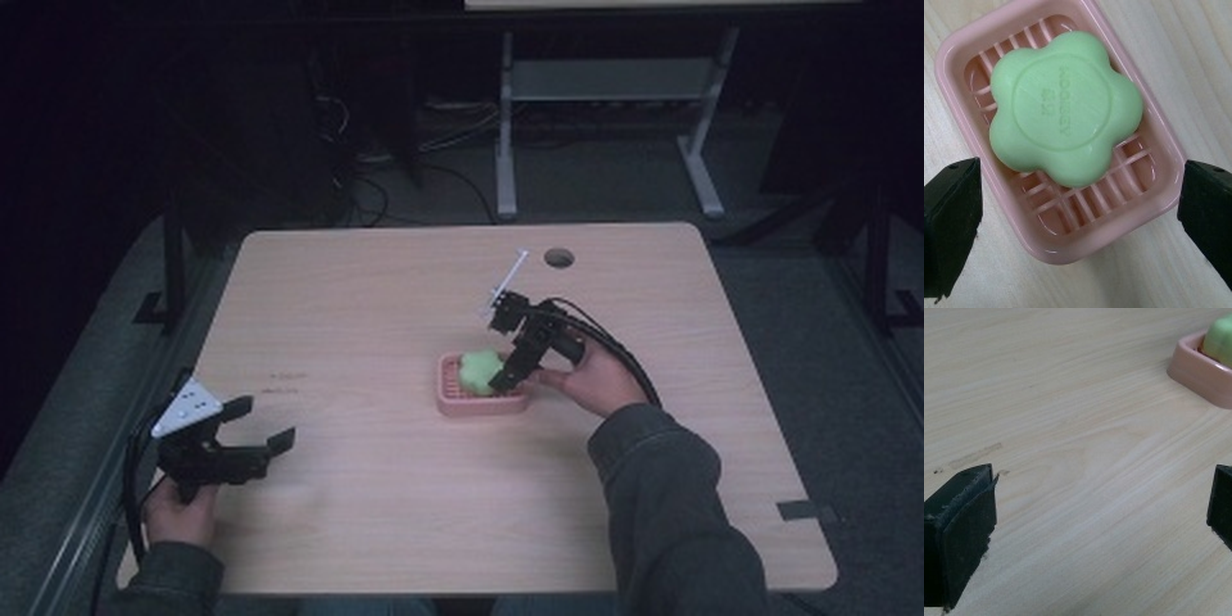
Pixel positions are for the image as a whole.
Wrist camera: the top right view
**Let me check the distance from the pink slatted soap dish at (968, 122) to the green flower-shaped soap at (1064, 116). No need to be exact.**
5cm.

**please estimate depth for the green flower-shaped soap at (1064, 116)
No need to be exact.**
11cm.

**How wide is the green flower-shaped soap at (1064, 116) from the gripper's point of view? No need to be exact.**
6cm.

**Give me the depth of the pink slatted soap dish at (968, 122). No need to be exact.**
13cm.

